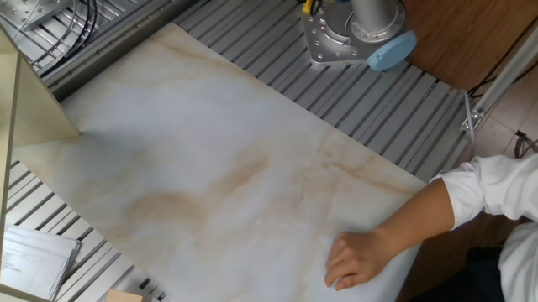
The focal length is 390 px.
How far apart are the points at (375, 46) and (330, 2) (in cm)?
19.9
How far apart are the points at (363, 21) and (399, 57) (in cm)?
16.6
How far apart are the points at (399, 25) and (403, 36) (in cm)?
2.9
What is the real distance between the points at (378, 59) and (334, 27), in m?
0.192
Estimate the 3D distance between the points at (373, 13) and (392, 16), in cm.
5.5
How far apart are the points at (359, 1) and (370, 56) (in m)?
0.174
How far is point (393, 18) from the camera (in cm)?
78.6
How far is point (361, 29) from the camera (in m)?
0.815
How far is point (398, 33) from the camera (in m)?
0.824
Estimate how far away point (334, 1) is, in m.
0.936
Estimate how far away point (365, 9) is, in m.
0.742
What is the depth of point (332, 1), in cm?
94.7
